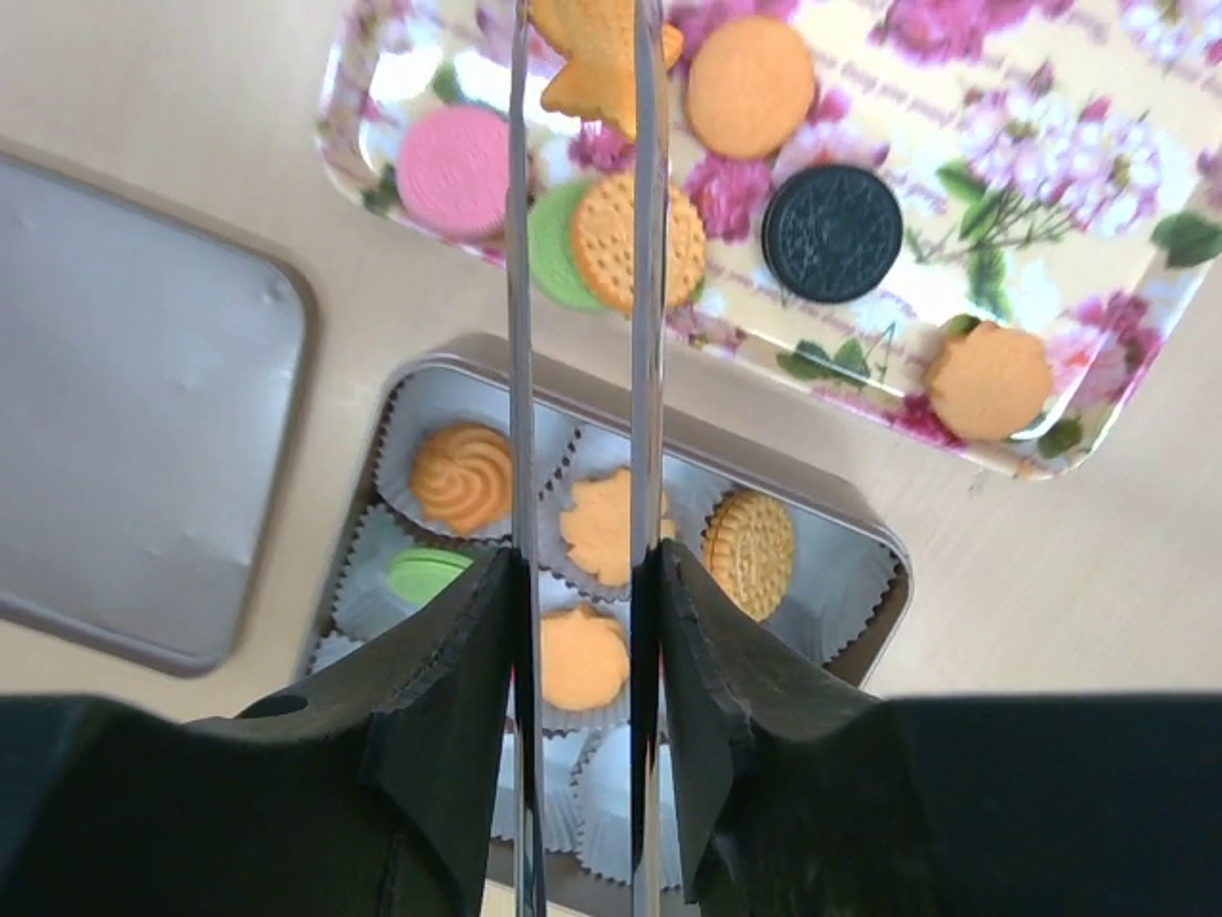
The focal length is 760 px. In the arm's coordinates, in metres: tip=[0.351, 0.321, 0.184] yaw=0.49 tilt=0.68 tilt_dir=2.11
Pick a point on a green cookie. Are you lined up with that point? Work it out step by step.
Green cookie: pixel (554, 268)
Spot straight below the gripper: (614, 443)
Gap right in the image ≈ -0.019 m
Gap up in the image ≈ 0.062 m
Image right, in the arm's axes = (cos(yaw), sin(yaw)) = (cos(0.49), sin(0.49)) = (0.882, 0.471)
Image up, in the arm's axes = (-sin(yaw), cos(yaw)) = (-0.471, 0.882)
Move = gap right × image right + gap up × image up = -0.019 × (0.882, 0.471) + 0.062 × (-0.471, 0.882) = (-0.046, 0.046) m
Goal = tip + move = (0.351, 0.321) + (-0.046, 0.046) = (0.305, 0.367) m
Distance to move = √((-0.046)² + 0.046²) = 0.065 m
Lined up (within 0.02 m)? 0.065 ≥ 0.02, so no
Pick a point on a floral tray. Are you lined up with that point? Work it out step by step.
Floral tray: pixel (1041, 134)
Spot straight below the gripper: (614, 443)
Gap right in the image ≈ 0.145 m
Gap up in the image ≈ 0.106 m
Image right, in the arm's axes = (cos(yaw), sin(yaw)) = (cos(0.49), sin(0.49)) = (0.882, 0.471)
Image up, in the arm's axes = (-sin(yaw), cos(yaw)) = (-0.471, 0.882)
Move = gap right × image right + gap up × image up = 0.145 × (0.882, 0.471) + 0.106 × (-0.471, 0.882) = (0.078, 0.162) m
Goal = tip + move = (0.351, 0.321) + (0.078, 0.162) = (0.429, 0.483) m
Distance to move = √(0.078² + 0.162²) = 0.180 m
Lined up (within 0.02 m)? 0.180 ≥ 0.02, so no
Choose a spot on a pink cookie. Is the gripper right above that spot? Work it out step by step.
Pink cookie: pixel (451, 170)
Spot straight below the gripper: (614, 443)
Gap right in the image ≈ -0.053 m
Gap up in the image ≈ 0.095 m
Image right, in the arm's axes = (cos(yaw), sin(yaw)) = (cos(0.49), sin(0.49)) = (0.882, 0.471)
Image up, in the arm's axes = (-sin(yaw), cos(yaw)) = (-0.471, 0.882)
Move = gap right × image right + gap up × image up = -0.053 × (0.882, 0.471) + 0.095 × (-0.471, 0.882) = (-0.091, 0.059) m
Goal = tip + move = (0.351, 0.321) + (-0.091, 0.059) = (0.260, 0.380) m
Distance to move = √((-0.091)² + 0.059²) = 0.108 m
Lined up (within 0.02 m)? 0.108 ≥ 0.02, so no
